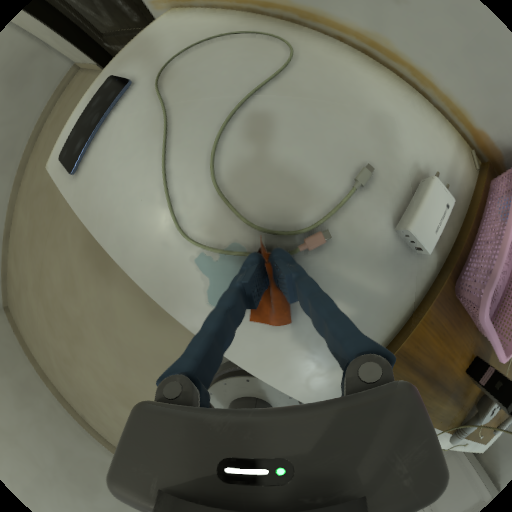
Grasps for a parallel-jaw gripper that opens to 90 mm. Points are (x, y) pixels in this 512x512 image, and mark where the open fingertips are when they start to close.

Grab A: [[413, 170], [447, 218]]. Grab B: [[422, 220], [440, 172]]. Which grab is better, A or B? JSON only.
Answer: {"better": "A", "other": "finger_hits_object"}

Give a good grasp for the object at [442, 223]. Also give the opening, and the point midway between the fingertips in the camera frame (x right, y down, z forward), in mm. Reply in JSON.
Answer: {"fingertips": [[392, 194], [443, 236]], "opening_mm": 80, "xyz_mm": [162, -39, 153]}

